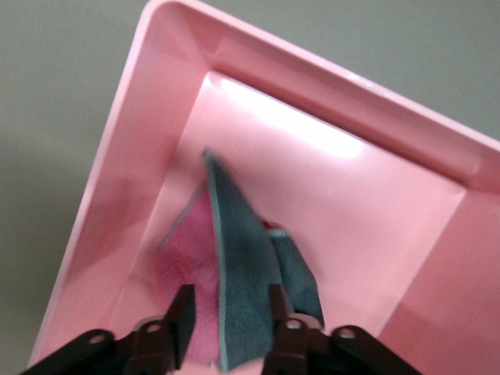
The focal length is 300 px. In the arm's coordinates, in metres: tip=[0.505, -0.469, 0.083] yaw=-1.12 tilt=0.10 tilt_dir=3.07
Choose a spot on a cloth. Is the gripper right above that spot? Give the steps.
Cloth: pixel (241, 249)
Going straight down, the gripper lands at: (239, 257)
Gap right in the picture ≈ 0.002 m
Gap up in the picture ≈ 0.006 m
Picture right, in the arm's axes = (cos(yaw), sin(yaw)) = (cos(-1.12), sin(-1.12)) = (0.436, -0.900)
Picture up, in the arm's axes = (-sin(yaw), cos(yaw)) = (0.900, 0.436)
Move = gap right * picture right + gap up * picture up = 0.002 * (0.436, -0.900) + 0.006 * (0.900, 0.436) = (0.006, 0.001) m
Goal = tip + move = (0.505, -0.469) + (0.006, 0.001) = (0.511, -0.468) m
Distance to move = sqrt(0.006^2 + 0.001^2) = 0.006 m
Lined up (within 0.02 m)? 0.006 < 0.02, so yes
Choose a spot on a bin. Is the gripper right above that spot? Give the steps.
Bin: pixel (117, 203)
Going straight down, the gripper lands at: (239, 257)
Gap right in the picture ≈ -0.069 m
Gap up in the picture ≈ 0.048 m
Picture right, in the arm's axes = (cos(yaw), sin(yaw)) = (cos(-1.12), sin(-1.12)) = (0.436, -0.900)
Picture up, in the arm's axes = (-sin(yaw), cos(yaw)) = (0.900, 0.436)
Move = gap right * picture right + gap up * picture up = -0.069 * (0.436, -0.900) + 0.048 * (0.900, 0.436) = (0.013, 0.083) m
Goal = tip + move = (0.505, -0.469) + (0.013, 0.083) = (0.518, -0.386) m
Distance to move = sqrt(0.013^2 + 0.083^2) = 0.084 m
Lined up (within 0.02 m)? 0.084 >= 0.02, so no
